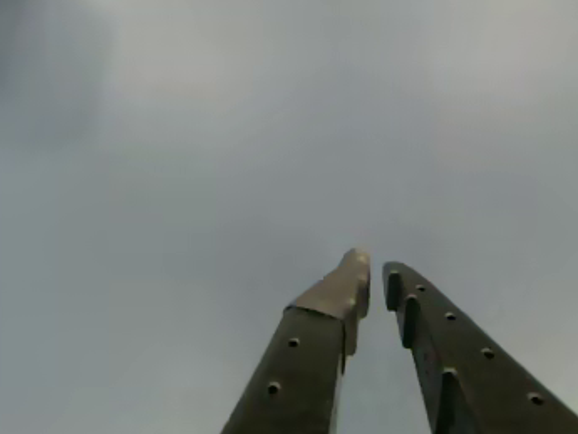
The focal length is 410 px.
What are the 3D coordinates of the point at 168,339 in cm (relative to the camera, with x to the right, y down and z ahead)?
(-4.9, 4.9, 18.6)

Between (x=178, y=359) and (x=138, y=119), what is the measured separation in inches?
4.35

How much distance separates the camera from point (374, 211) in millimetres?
184

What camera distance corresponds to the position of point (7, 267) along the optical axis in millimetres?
198

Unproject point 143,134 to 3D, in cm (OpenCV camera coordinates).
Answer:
(-7.1, -4.0, 20.1)

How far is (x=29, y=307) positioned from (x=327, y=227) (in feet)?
0.439

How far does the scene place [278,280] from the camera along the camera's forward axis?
0.184 meters

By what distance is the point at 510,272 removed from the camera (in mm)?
175

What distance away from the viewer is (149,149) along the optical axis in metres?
0.200

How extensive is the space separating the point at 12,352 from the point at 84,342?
0.103ft

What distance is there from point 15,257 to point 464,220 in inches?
7.92

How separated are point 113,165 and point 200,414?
11.4 centimetres

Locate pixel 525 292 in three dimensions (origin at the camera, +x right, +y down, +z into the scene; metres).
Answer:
(0.098, 0.030, 0.173)

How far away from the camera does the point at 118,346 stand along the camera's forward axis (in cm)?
18.8

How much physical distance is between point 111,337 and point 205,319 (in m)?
0.040

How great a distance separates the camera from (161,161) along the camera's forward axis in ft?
0.650

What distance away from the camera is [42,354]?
0.627 ft

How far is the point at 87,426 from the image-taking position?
185mm
